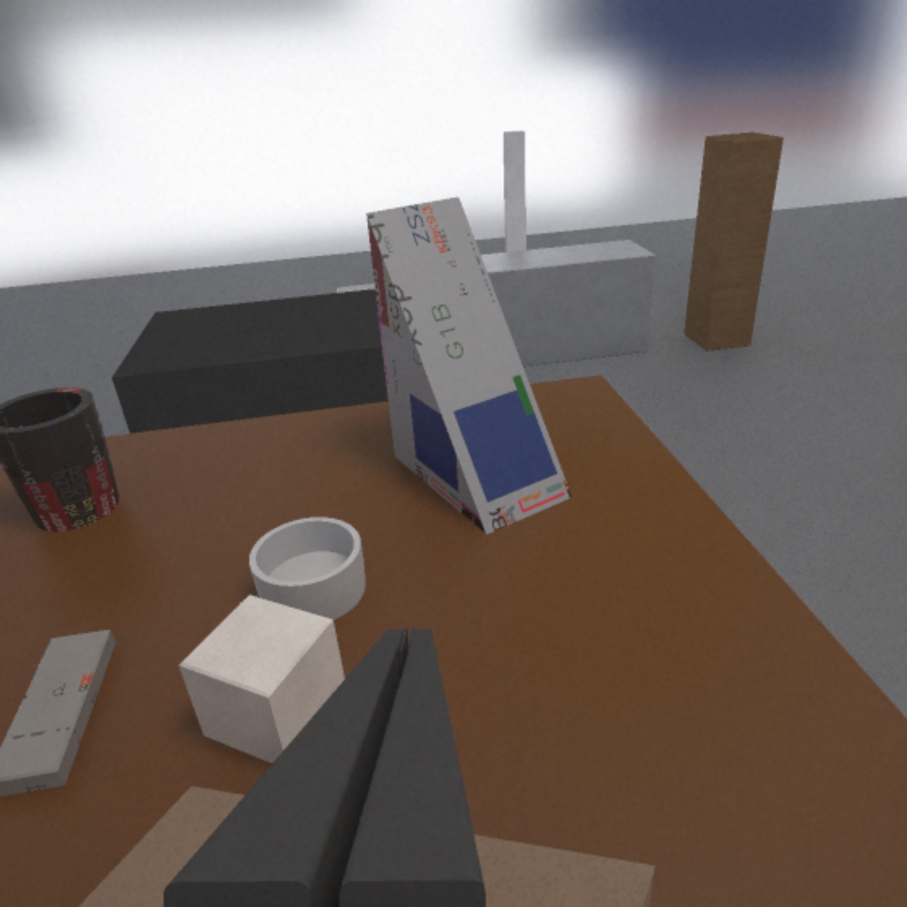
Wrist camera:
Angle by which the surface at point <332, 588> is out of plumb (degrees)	1 deg
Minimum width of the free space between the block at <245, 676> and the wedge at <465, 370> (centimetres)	9.6 cm
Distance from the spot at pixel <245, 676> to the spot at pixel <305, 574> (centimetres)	8.2 cm
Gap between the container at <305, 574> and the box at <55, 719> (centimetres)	5.2 cm
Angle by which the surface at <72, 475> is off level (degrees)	86 deg
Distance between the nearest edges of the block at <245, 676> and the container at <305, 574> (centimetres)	1.8 cm
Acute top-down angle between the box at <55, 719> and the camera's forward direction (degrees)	7 deg
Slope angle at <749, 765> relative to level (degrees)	0 deg
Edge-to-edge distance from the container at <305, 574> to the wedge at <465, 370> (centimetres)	5.4 cm
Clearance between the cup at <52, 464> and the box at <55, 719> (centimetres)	8.4 cm
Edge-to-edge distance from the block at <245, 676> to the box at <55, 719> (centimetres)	3.9 cm
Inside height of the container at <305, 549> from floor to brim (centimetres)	1.5 cm
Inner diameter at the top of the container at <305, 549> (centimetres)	3.7 cm
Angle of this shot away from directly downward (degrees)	60 deg
